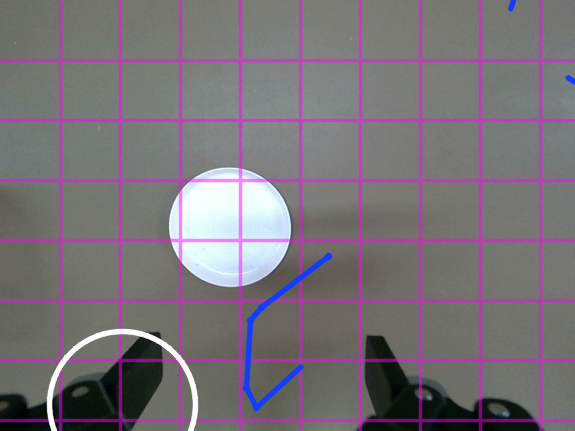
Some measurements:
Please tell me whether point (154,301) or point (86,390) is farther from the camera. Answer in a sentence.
It would be point (154,301).
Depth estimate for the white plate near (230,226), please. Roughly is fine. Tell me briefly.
About 0.54 meters from the camera.
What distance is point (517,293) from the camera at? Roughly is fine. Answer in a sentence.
The camera is 0.57 meters from point (517,293).
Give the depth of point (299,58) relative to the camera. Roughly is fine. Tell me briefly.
Somewhere near 0.51 meters.
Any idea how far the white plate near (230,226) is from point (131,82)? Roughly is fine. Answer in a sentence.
That's roughly 0.26 meters.
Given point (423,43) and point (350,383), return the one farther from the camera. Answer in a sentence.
Point (350,383) is more distant.
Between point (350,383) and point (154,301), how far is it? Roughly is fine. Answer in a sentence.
My estimate is 0.36 meters.
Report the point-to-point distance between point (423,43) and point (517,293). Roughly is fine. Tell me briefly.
Roughly 0.42 meters.
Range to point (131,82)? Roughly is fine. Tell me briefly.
Somewhere near 0.51 meters.
